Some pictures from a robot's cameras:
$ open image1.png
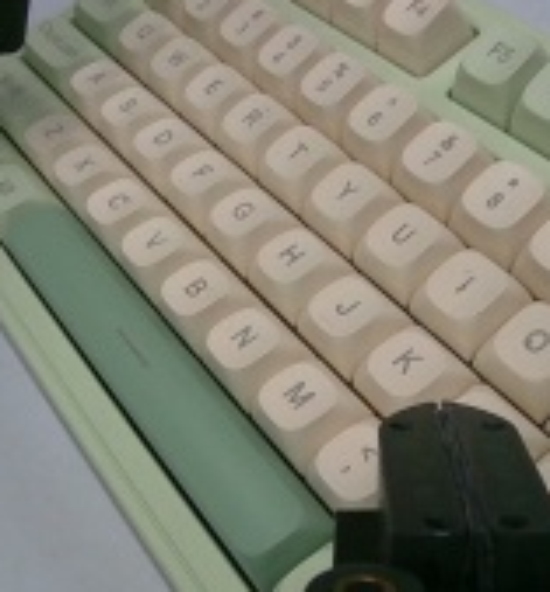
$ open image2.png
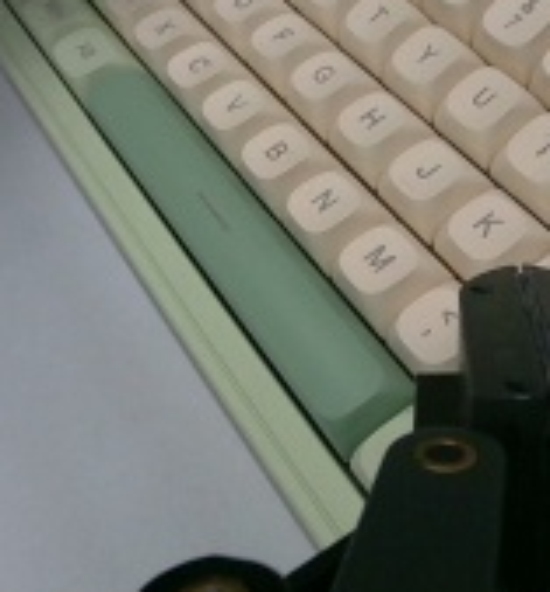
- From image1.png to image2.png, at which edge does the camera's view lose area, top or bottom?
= top
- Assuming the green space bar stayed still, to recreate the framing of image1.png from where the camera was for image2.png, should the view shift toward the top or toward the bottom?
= toward the top
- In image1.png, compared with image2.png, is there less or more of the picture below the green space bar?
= less
